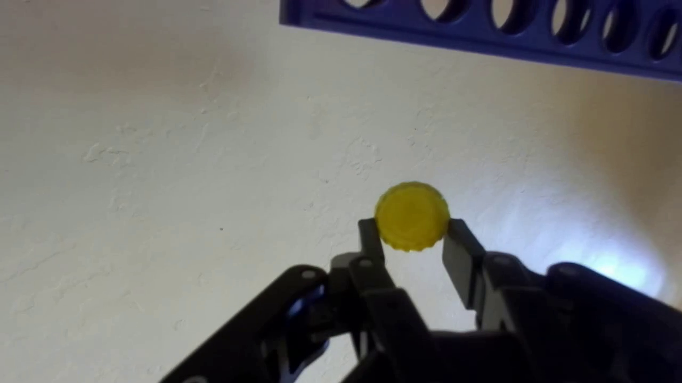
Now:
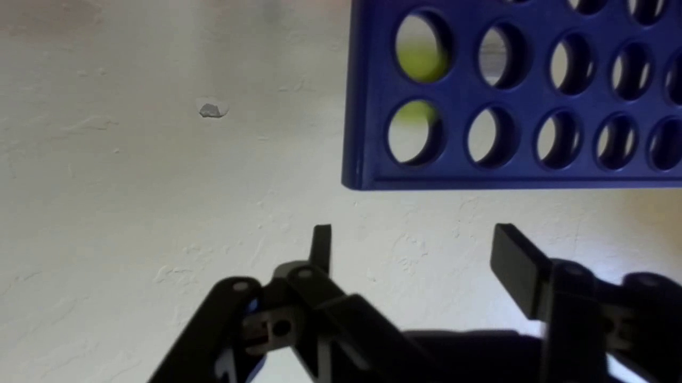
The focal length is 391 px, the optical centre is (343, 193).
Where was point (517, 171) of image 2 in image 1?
[470, 31]
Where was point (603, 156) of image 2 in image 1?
[559, 32]
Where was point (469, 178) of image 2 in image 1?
[418, 31]
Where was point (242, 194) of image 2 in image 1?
[183, 72]
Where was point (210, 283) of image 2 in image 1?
[150, 168]
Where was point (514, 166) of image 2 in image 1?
[467, 25]
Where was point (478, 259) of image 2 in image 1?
[431, 171]
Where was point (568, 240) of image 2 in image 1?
[519, 160]
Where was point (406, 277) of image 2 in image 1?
[358, 181]
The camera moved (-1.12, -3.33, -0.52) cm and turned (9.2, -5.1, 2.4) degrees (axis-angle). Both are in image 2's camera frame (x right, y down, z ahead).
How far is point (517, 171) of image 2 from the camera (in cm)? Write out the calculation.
In image 1: (470, 31)
Lens distortion: small
Without the rotation = (470, 31) rotated by (-9.2, 5.1, -2.4) degrees = (496, 91)
Parallax in y = 91 - 171 = -80 px
Pixels from centre = 91 - 193 = -102 px
Depth = (focal length * move down - pixels from centre * move ahead) / parallax = (391 * (-3.33) - (-102) * (-0.52)) / (-80) = (-1302.03 - 53.04) / (-80) = -1355.07 / (-80) = 16.9 cm
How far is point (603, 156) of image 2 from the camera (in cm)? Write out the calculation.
In image 1: (559, 32)
Lens distortion: small
Without the rotation = (559, 32) rotated by (-9.2, 5.1, -2.4) degrees = (588, 86)
Parallax in y = 86 - 156 = -70 px
Pixels from centre = 86 - 193 = -107 px
Depth = (focal length * move down - pixels from centre * move ahead) / parallax = (391 * (-3.33) - (-107) * (-0.52)) / (-70) = (-1302.03 - 55.64) / (-70) = -1357.67 / (-70) = 19.4 cm
